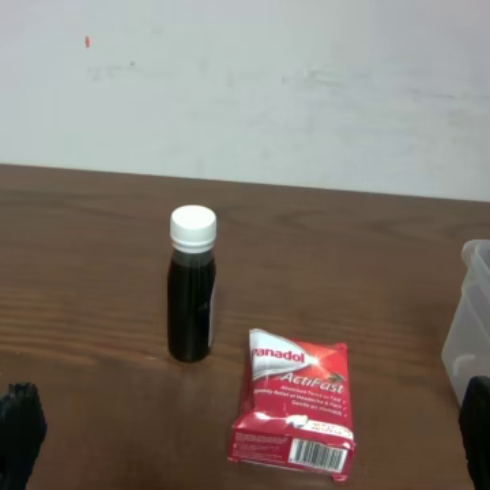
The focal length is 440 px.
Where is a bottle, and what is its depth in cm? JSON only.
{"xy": [193, 219], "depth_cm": 28.0}
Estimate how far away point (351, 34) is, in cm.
50.1
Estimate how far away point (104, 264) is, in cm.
42.4
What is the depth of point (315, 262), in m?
0.456
